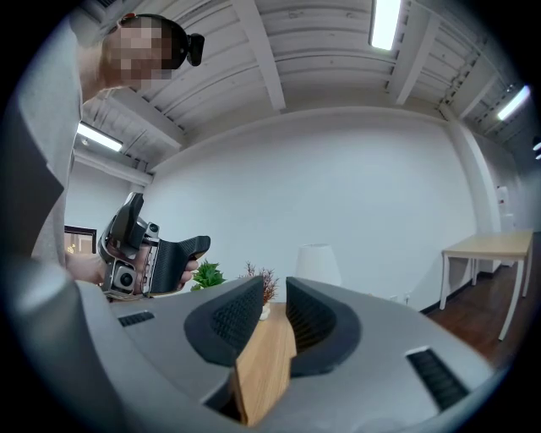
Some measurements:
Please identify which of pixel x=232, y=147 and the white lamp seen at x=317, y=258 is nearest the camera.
white lamp seen at x=317, y=258
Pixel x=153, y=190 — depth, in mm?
2169
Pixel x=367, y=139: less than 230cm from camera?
yep
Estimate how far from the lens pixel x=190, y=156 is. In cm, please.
188.7
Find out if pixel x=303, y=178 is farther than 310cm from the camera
nope
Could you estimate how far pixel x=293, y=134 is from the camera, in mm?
1377
